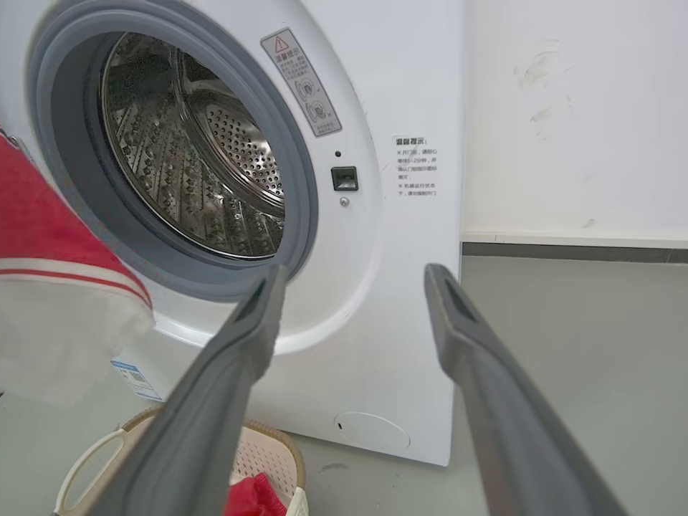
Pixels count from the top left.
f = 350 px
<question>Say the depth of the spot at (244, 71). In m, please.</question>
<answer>about 0.282 m</answer>
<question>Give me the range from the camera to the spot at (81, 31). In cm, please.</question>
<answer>about 30.6 cm</answer>
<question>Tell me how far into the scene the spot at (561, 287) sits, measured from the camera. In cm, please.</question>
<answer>about 83.6 cm</answer>
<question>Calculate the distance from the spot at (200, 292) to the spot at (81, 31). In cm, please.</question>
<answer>about 30.7 cm</answer>
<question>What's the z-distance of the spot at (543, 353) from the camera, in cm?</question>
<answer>about 69.6 cm</answer>
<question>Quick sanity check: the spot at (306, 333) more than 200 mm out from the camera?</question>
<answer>yes</answer>
